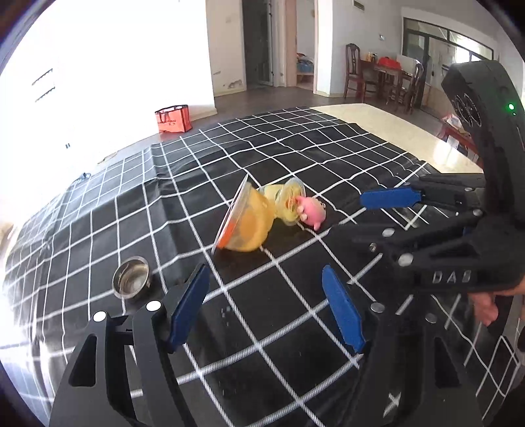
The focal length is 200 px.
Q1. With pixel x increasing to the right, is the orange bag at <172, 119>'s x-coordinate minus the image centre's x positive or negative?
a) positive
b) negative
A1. b

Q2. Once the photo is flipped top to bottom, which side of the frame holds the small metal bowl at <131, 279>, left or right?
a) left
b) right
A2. a

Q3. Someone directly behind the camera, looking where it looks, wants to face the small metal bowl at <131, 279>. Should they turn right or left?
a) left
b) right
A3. a

